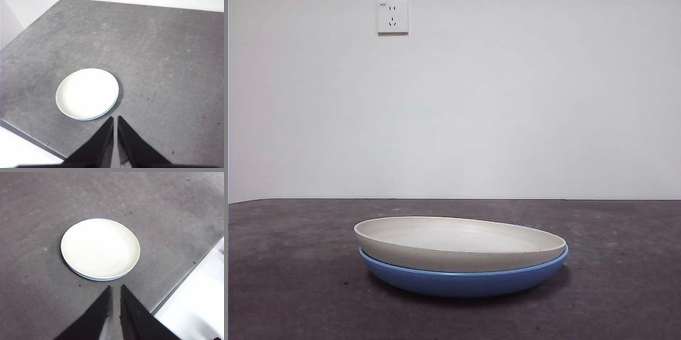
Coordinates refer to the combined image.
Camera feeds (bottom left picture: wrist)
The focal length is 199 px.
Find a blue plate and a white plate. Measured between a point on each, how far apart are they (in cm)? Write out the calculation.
Blue plate: at (87, 277), depth ~ 48.0 cm
White plate: at (100, 248), depth ~ 53.7 cm
Offset across the image ~ 7.3 cm
Depth offset = 53.7 - 48.0 = 5.7 cm
Distance = sqrt(offset across the image**2 + depth offset**2) = sqrt(7.3**2 + 5.7**2) = 9.3 cm
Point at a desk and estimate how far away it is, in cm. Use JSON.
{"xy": [25, 203], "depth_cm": 60.4}
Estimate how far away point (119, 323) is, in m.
0.428
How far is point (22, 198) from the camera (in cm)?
61.6
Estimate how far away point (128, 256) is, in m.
0.529
